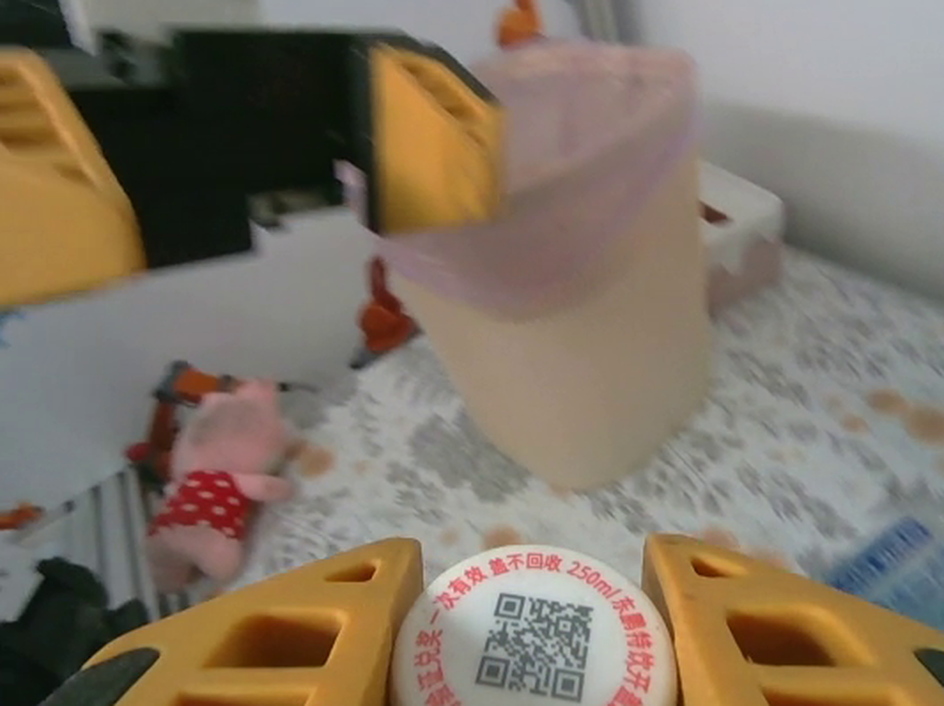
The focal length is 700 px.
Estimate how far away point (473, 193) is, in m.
0.189
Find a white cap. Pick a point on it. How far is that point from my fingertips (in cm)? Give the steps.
Where the fingertips would meet: at (533, 571), depth ~ 9.4 cm
White cap: at (530, 644), depth ~ 6.7 cm
Forward = object depth - fingertip depth = 6.7 - 9.4 = -2.7 cm
Right of the fingertips ~ -0.1 cm
Down from the fingertips ~ -0.2 cm
Distance = sqrt(forward**2 + right**2 + down**2) = sqrt((-2.7)**2 + (-0.1)**2 + (-0.2)**2) = 2.7 cm
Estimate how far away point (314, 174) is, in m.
0.234
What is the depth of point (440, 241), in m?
0.447
